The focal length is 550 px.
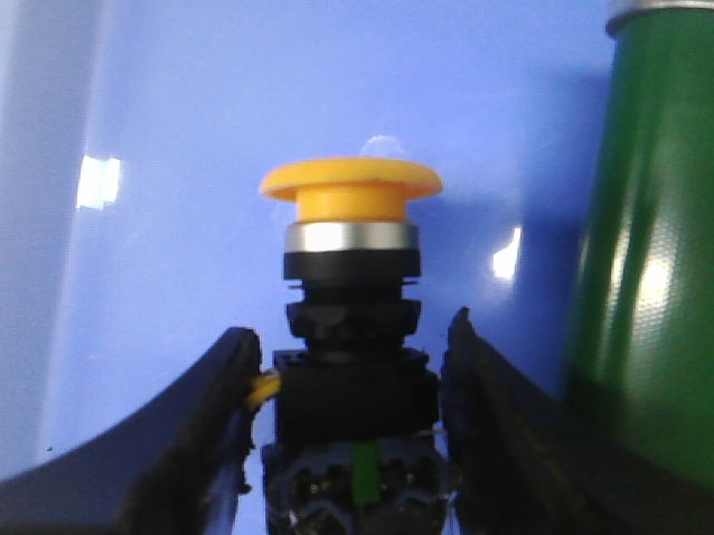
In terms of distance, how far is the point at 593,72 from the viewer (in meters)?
0.164

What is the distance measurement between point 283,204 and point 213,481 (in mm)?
110

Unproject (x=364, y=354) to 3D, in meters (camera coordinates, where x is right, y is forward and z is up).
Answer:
(0.001, 0.109, -0.017)

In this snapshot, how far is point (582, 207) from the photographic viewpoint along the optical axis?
0.166 metres

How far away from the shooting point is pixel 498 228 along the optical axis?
17.1cm

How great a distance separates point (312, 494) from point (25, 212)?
143 mm

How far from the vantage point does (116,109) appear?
7.69 inches

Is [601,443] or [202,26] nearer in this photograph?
[601,443]

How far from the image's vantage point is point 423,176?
0.368ft

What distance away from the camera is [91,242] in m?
0.199

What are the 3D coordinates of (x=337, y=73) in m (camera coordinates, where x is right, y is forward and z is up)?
(-0.007, 0.180, 0.064)

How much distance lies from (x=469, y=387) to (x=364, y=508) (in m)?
0.029

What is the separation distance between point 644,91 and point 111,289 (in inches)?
6.92

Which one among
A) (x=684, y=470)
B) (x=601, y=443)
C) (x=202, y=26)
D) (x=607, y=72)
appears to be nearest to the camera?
(x=601, y=443)

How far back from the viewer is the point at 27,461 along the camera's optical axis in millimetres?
191

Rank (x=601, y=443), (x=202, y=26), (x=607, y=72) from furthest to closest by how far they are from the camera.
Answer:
1. (x=202, y=26)
2. (x=607, y=72)
3. (x=601, y=443)

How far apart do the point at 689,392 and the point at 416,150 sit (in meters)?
0.104

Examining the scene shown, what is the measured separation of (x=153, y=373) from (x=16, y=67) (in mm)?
110

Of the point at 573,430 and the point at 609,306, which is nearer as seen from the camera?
the point at 573,430

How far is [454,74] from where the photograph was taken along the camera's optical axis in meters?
0.173

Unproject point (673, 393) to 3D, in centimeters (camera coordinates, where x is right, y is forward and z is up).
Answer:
(5.8, 10.2, -2.3)

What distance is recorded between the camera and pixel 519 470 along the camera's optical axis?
82 millimetres

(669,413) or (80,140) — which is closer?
(669,413)
